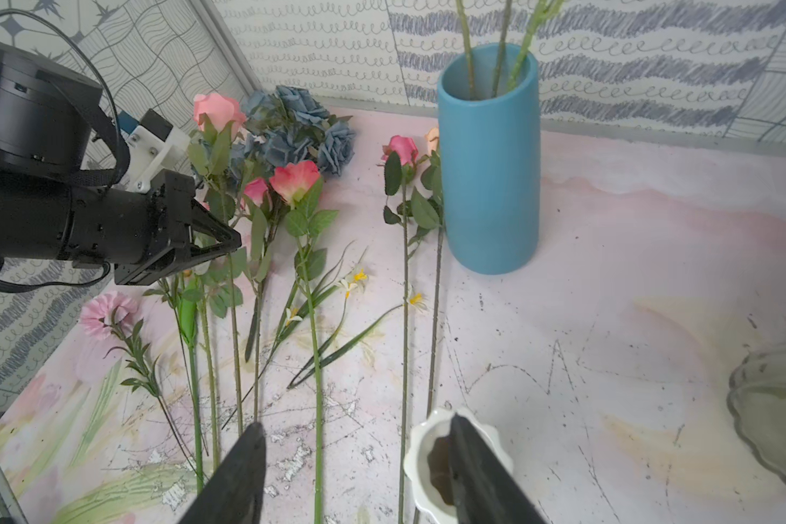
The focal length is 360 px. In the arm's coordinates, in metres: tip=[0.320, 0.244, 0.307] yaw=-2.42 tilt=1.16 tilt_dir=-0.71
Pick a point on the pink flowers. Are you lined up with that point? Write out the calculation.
Pink flowers: pixel (294, 179)
Where the gripper would land, going straight down: (423, 489)
Error right in the picture ≈ -0.160 m
Error up in the picture ≈ 0.356 m
Picture right, in the arm's axes = (cos(yaw), sin(yaw)) = (cos(-2.42), sin(-2.42)) = (-0.751, -0.661)
Picture up, in the arm's axes = (-sin(yaw), cos(yaw)) = (0.661, -0.751)
Move = error right · picture right + error up · picture up = -0.160 · (-0.751, -0.661) + 0.356 · (0.661, -0.751) = (0.355, -0.162) m
Target = tip + move = (0.320, 0.244) + (0.355, -0.162) = (0.675, 0.082) m
Distance to move = √(0.355² + (-0.162)²) = 0.390 m
Lined up (within 0.02 m)? 0.390 ≥ 0.02, so no
